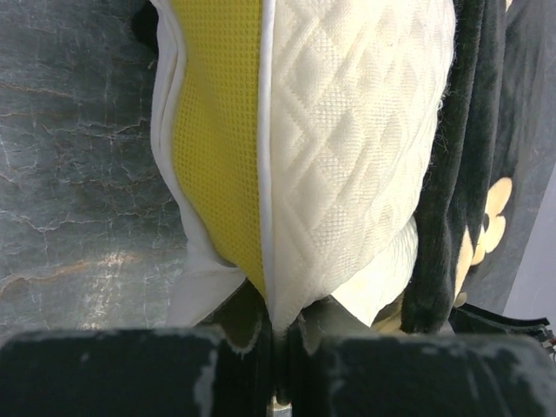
**Question:** How much farther from the viewer is pixel (128, 267) than the table at (26, 174)? I need it in cm. Leave out the unit.
**Answer:** 4.9

**Question:** Now determine: pixel (64, 249) or pixel (221, 278), which is farther from the camera?
**Answer:** pixel (64, 249)

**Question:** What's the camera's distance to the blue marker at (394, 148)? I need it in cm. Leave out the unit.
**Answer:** blue marker not found

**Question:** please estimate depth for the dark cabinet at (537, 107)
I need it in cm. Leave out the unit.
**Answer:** not in this picture

